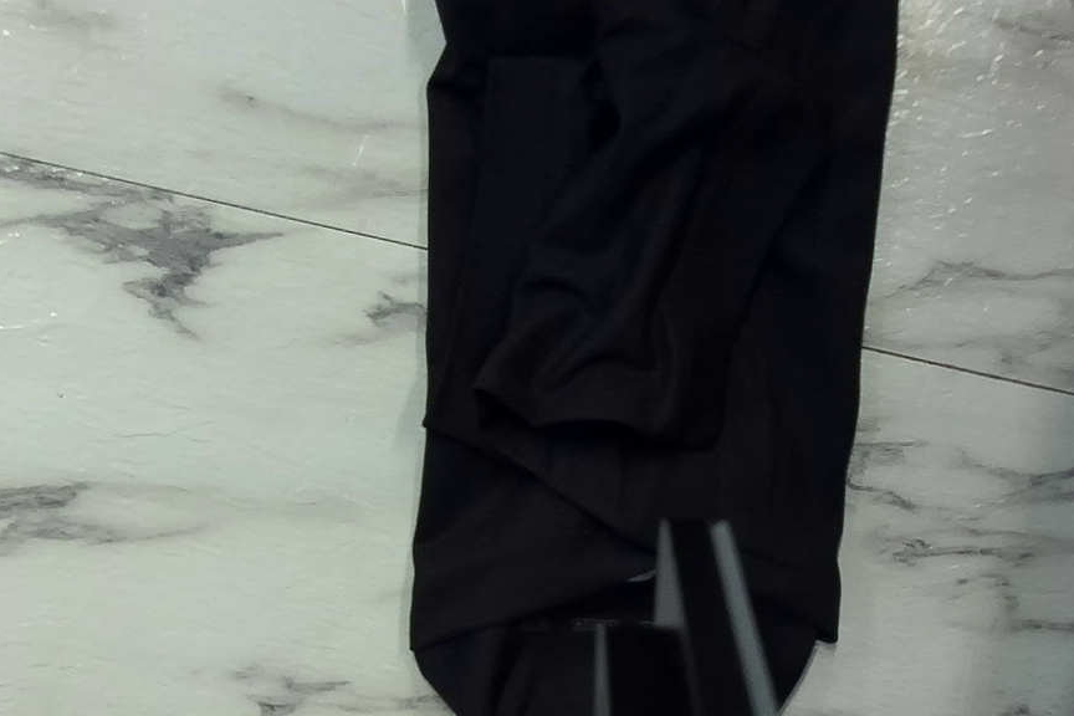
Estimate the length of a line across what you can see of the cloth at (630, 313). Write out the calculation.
Real size ≈ 18.6 cm
Edge pixels: (429, 311), (861, 316)
Size in pixels = √((861 − 429)² + (316 − 311)²) = 432 px
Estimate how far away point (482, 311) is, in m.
0.514
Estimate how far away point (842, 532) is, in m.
0.583
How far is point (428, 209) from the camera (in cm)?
52.1
